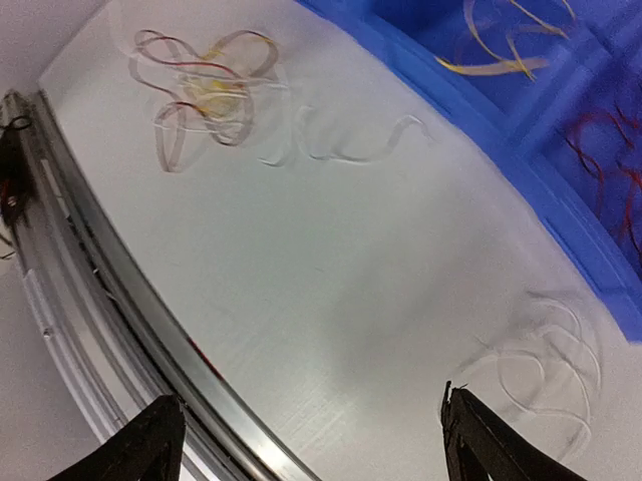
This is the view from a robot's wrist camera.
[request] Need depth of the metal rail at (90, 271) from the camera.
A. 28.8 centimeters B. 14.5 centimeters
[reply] A. 28.8 centimeters
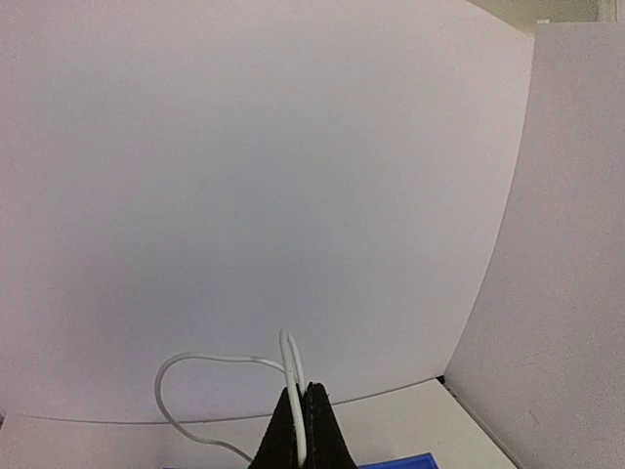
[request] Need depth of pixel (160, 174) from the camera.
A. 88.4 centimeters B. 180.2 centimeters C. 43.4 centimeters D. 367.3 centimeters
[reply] C. 43.4 centimeters
